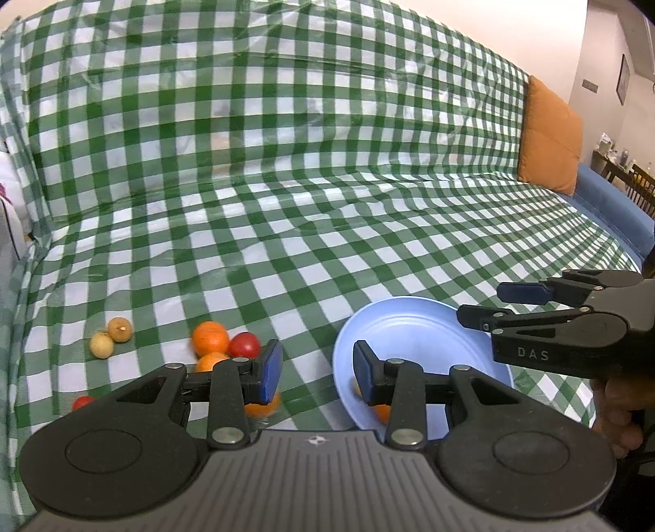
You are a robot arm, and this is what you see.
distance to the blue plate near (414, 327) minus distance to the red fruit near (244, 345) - 6.0 centimeters
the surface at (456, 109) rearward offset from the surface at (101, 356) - 43.5 centimeters
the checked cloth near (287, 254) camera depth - 40.4 centimeters
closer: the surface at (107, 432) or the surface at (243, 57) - the surface at (107, 432)
